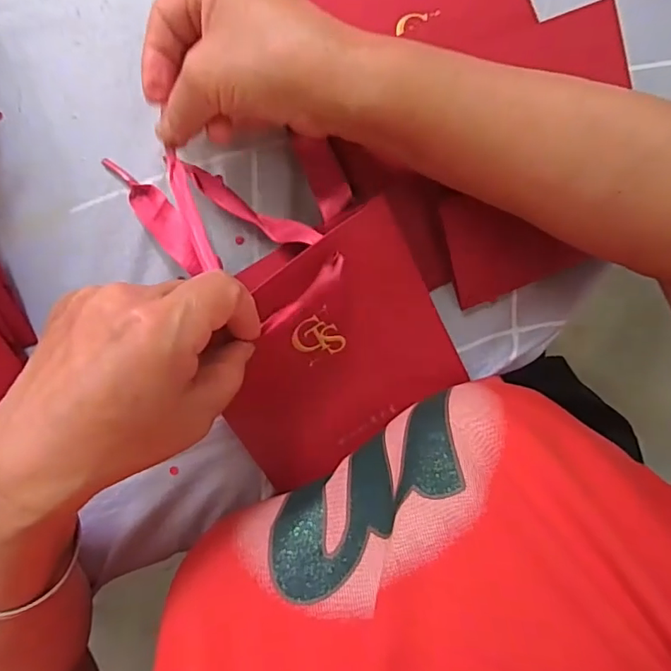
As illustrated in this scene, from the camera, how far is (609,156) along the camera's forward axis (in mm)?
228

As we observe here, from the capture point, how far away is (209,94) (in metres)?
0.23

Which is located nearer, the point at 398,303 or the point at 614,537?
the point at 614,537

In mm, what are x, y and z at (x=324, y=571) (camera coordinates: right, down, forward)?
(-5, 112, 243)

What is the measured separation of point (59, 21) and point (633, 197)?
1.061 ft

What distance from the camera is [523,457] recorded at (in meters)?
0.23

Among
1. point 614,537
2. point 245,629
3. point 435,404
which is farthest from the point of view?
point 435,404

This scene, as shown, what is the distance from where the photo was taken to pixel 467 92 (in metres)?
0.22

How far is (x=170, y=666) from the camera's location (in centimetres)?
23.3

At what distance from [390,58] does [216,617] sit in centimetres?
26.3

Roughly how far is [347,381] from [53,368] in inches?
6.35

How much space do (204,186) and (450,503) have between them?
0.22 m

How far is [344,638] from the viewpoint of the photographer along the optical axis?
0.21 m

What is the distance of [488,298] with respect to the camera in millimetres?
329

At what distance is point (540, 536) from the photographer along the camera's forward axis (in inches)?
8.02

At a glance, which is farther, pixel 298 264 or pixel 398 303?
pixel 398 303

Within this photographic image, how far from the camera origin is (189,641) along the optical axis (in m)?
0.24

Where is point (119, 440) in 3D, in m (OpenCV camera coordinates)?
(-0.082, 0.040, 0.195)

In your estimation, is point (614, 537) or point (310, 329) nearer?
point (614, 537)

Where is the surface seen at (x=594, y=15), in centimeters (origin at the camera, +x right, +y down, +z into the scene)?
(14.9, -18.4, 30.3)

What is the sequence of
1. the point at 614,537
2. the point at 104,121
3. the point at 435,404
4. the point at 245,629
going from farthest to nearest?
the point at 104,121, the point at 435,404, the point at 245,629, the point at 614,537

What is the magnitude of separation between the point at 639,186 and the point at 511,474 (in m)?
0.14

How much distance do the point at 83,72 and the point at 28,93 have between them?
0.110ft
